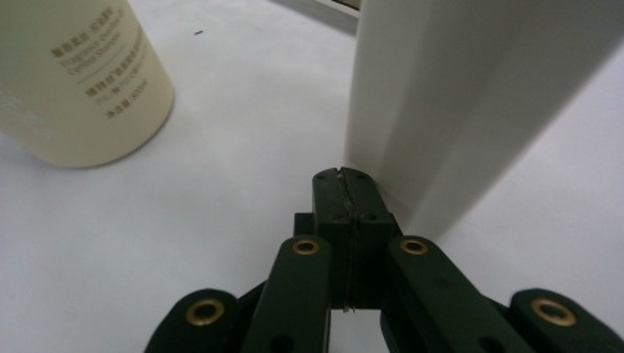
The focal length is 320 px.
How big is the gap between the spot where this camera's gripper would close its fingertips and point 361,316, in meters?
0.047

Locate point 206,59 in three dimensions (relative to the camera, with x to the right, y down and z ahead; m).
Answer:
(-0.064, -0.073, 0.196)

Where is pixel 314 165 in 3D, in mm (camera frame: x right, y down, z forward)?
(2, -6, 155)

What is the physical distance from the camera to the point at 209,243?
13.7cm

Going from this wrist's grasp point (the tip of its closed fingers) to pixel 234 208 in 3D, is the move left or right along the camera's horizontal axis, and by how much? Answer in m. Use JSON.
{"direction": "left", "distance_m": 0.044}

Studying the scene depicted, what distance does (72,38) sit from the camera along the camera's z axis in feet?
0.371

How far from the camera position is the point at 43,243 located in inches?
5.52

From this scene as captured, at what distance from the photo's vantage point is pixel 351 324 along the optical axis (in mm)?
120

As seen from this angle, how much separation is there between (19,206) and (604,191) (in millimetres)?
270

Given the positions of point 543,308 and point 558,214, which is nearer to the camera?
point 543,308

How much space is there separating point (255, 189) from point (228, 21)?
0.131 metres

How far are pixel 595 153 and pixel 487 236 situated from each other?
0.074 metres

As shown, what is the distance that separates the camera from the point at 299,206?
5.69 inches

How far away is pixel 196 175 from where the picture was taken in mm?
155

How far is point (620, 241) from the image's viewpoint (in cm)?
13.1

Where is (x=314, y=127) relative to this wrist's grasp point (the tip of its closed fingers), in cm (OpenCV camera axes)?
(-0.7, -3.4, 5.4)

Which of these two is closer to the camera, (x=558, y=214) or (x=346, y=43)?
(x=558, y=214)

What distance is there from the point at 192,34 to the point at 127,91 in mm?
88

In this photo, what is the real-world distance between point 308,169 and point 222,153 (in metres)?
0.044

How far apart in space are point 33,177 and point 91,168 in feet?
0.095

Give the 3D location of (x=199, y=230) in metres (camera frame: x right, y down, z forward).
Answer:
(-0.049, 0.023, 0.140)

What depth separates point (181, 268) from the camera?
132 mm

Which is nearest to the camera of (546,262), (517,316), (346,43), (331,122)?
(517,316)

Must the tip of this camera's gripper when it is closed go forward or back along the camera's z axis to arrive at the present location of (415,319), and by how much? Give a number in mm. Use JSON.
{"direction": "back", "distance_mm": 55}

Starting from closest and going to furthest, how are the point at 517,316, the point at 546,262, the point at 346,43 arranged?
the point at 517,316, the point at 546,262, the point at 346,43

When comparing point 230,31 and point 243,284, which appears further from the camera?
point 230,31

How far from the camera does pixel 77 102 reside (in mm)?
127
